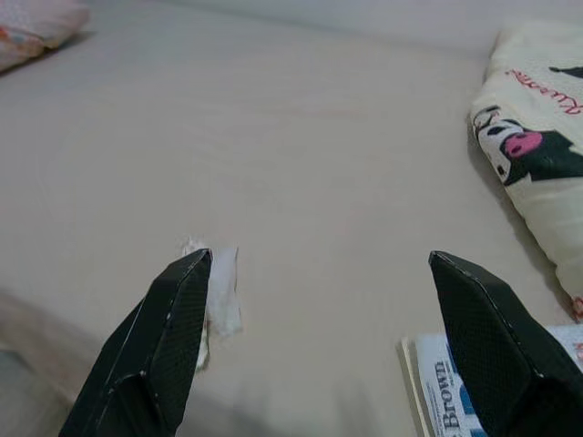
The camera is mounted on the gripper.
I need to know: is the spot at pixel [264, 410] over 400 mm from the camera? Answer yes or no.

no

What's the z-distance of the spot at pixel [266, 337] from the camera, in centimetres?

35.8 cm

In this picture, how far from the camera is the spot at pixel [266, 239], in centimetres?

44.5 cm

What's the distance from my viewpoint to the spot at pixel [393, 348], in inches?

13.7 in

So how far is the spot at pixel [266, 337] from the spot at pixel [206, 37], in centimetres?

79.8 cm

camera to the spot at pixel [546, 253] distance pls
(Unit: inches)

16.1 in

